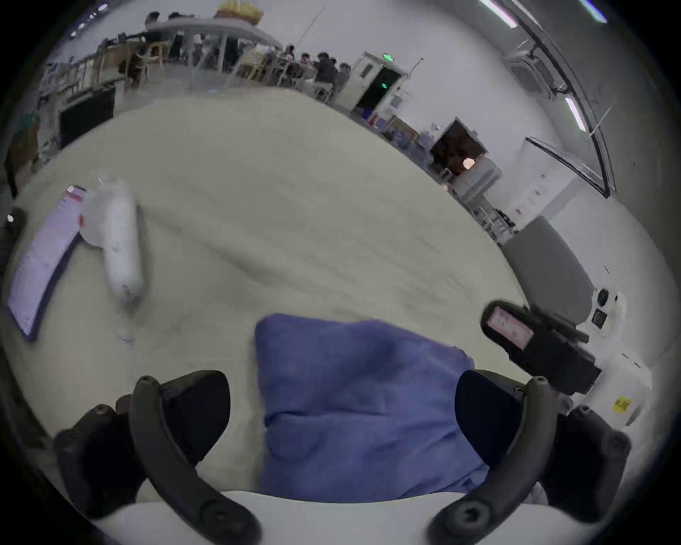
The surface at (459, 330) and the surface at (405, 263) are 0.15 m apart.
When the surface at (308, 136) and the surface at (392, 101) are compared by distance to the camera, the closer is the surface at (308, 136).
The surface at (459, 330) appears at a camera distance of 0.29 m.
